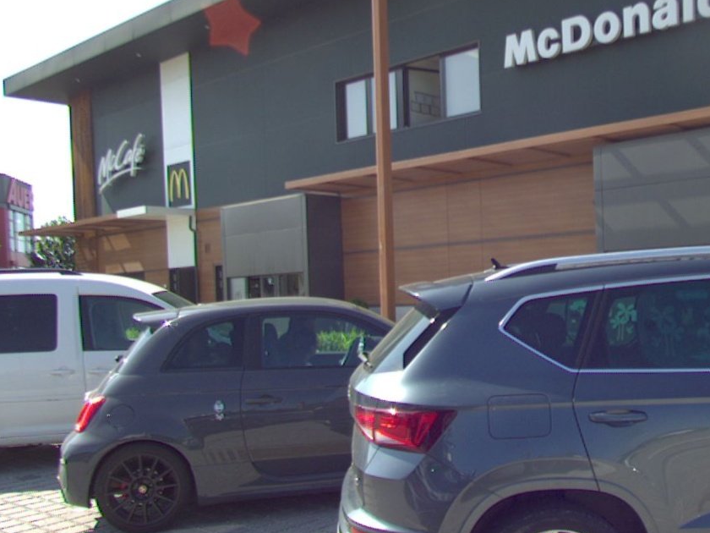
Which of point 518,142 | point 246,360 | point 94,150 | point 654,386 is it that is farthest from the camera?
point 94,150

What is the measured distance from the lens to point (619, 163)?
14369 mm

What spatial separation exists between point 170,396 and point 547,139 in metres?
10.7

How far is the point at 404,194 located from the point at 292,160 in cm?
440

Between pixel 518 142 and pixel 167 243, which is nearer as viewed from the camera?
pixel 518 142

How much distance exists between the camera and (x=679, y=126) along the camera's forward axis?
13609mm

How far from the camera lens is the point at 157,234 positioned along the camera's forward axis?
28.0 metres

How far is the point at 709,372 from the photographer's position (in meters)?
3.02

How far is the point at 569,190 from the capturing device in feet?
54.0

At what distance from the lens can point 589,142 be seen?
15057 millimetres

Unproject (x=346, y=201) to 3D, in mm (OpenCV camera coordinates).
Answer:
(-164, -1546, 21337)

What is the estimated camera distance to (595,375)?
3.09 meters

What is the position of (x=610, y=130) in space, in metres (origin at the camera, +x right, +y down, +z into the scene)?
(4.33, -2.24, 13.96)

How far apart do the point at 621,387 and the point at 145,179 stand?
26.7 metres

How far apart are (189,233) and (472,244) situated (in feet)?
36.8

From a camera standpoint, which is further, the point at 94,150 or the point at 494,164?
the point at 94,150

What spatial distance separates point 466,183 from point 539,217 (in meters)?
2.09

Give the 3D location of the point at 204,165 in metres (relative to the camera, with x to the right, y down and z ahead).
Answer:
(-4.34, -2.87, 26.00)

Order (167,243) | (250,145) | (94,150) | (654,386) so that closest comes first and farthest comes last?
(654,386)
(250,145)
(167,243)
(94,150)

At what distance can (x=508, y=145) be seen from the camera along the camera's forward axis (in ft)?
51.1

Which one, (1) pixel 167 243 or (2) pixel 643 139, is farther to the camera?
(1) pixel 167 243

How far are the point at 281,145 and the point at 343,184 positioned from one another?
4137 mm

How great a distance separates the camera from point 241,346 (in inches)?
230
